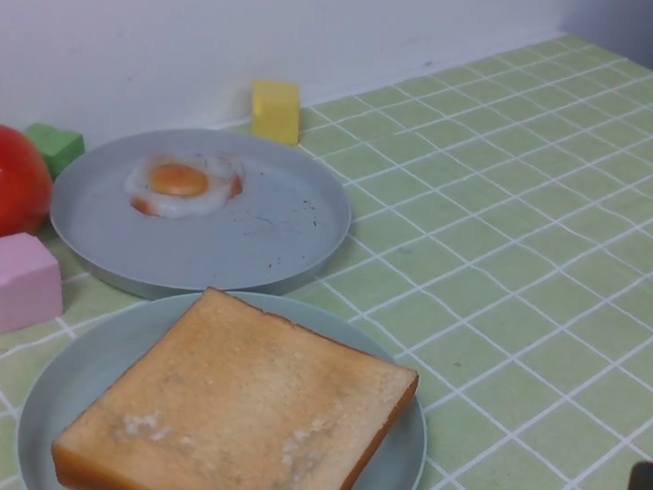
Length of the fried egg? Answer: around 8.3 cm
